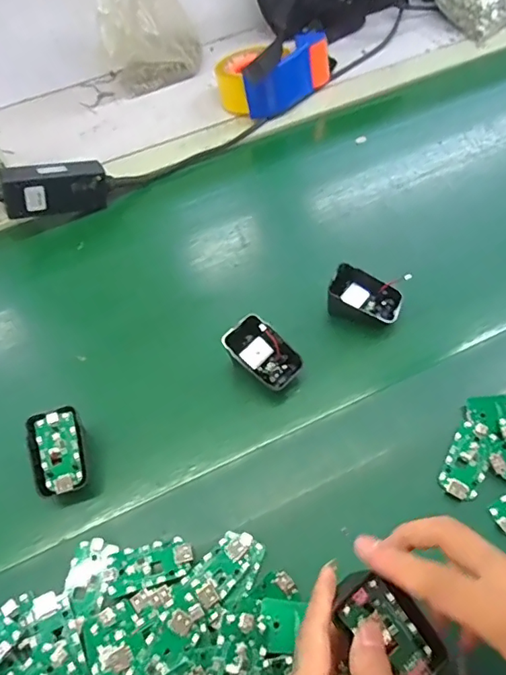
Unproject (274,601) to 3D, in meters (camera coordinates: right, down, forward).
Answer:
(0.015, 0.183, 0.351)

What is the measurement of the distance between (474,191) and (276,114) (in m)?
0.285

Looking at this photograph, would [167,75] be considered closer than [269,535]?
No

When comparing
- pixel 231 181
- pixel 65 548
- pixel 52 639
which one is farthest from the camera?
pixel 231 181

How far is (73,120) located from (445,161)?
0.522 meters

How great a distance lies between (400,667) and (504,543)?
133 millimetres

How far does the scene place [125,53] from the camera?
27.85 inches

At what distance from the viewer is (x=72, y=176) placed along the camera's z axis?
1.909 ft

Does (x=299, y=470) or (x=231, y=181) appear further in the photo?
(x=231, y=181)

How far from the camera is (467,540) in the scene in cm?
28.7

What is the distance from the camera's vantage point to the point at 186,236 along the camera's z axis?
75.8 cm

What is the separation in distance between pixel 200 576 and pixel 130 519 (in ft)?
0.236

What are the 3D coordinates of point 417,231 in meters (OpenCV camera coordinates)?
(0.195, -0.125, 0.599)

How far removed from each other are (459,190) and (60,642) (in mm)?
607

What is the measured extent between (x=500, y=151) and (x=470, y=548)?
1.723 feet

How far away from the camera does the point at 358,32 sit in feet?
2.723

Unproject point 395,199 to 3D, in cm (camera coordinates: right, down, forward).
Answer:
(17.0, -16.4, 60.3)

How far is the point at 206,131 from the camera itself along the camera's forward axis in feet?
2.310

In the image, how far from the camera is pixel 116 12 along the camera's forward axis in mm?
673

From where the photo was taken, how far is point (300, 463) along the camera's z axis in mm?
417

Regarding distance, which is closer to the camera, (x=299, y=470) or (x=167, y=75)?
(x=299, y=470)

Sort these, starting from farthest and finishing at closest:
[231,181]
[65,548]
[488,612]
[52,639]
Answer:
[231,181]
[65,548]
[52,639]
[488,612]

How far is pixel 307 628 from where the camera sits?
0.278 meters
